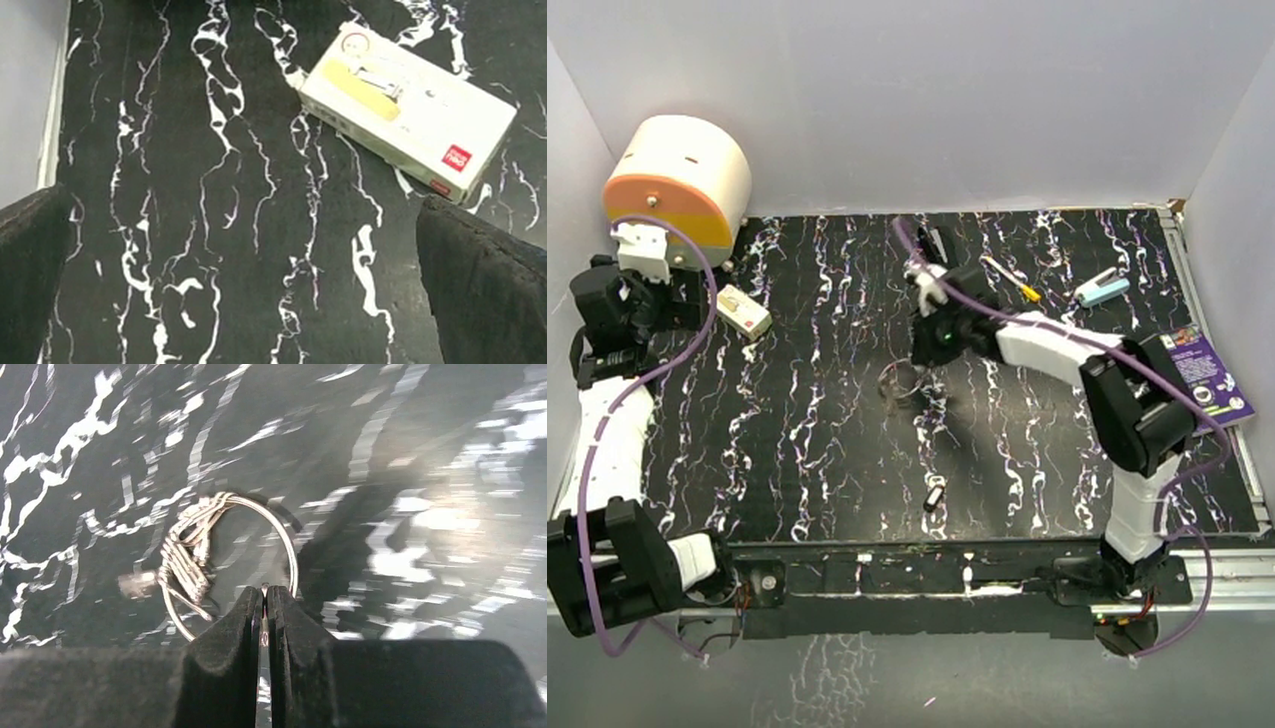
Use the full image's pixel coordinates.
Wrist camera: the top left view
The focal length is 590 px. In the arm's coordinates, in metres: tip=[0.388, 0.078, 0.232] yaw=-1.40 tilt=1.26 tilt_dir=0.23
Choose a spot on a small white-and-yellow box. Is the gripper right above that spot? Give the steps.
Small white-and-yellow box: pixel (407, 112)
Going straight down, the gripper lands at: (311, 299)
Gap right in the image ~ 0.062 m
Gap up in the image ~ 0.098 m
Image right, in the arm's axes = (cos(yaw), sin(yaw)) = (cos(-1.40), sin(-1.40)) = (0.170, -0.985)
Image up, in the arm's axes = (-sin(yaw), cos(yaw)) = (0.985, 0.170)
Move = gap right * image right + gap up * image up = 0.062 * (0.170, -0.985) + 0.098 * (0.985, 0.170) = (0.107, -0.044) m
Target = tip + move = (0.388, 0.078) + (0.107, -0.044) = (0.495, 0.034) m
Length of the move = sqrt(0.107**2 + (-0.044)**2) = 0.116 m
Lined up (within 0.02 m)? 0.116 >= 0.02, so no
